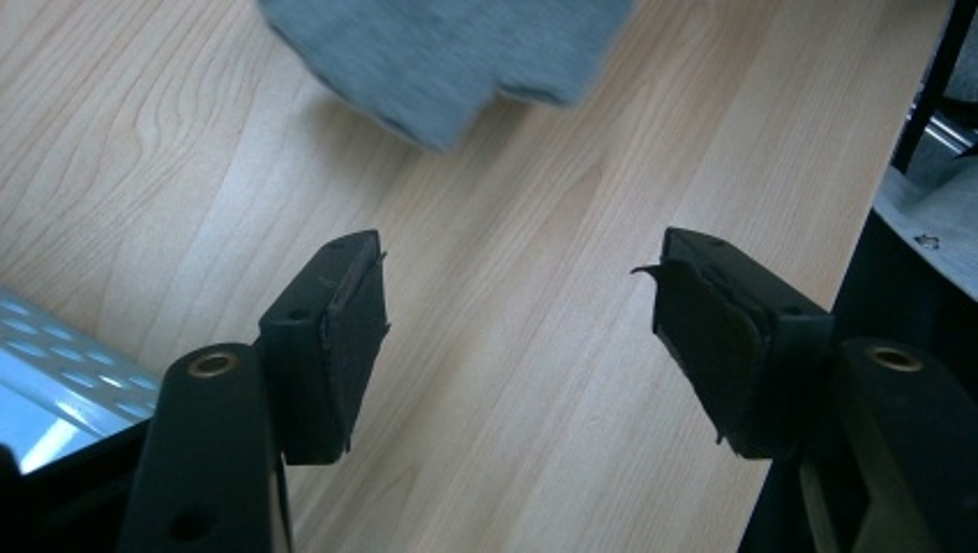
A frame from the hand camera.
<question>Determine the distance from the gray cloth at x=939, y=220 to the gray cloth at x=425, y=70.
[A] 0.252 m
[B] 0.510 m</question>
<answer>[A]</answer>
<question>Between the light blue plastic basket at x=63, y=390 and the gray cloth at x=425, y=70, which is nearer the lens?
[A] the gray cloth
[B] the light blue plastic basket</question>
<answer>[B]</answer>
